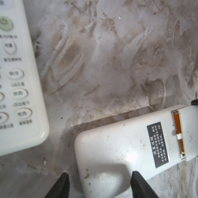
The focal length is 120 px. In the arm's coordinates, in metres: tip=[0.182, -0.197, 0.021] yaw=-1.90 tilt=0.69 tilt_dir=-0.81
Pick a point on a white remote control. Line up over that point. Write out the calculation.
White remote control: pixel (125, 153)
Going straight down, the gripper lands at: (98, 180)
Offset right in the picture: about 0.023 m
Offset up in the picture: about 0.019 m
Picture right, in the arm's axes = (cos(yaw), sin(yaw)) = (cos(-1.90), sin(-1.90)) = (-0.323, -0.946)
Picture up, in the arm's axes = (-sin(yaw), cos(yaw)) = (0.946, -0.323)
Move = offset right * picture right + offset up * picture up = 0.023 * (-0.323, -0.946) + 0.019 * (0.946, -0.323) = (0.011, -0.028) m
Target = tip + move = (0.182, -0.197) + (0.011, -0.028) = (0.193, -0.225) m
Length of the move = sqrt(0.011^2 + (-0.028)^2) = 0.030 m
Lined up before moving (within 0.02 m)? 0.030 >= 0.02, so no
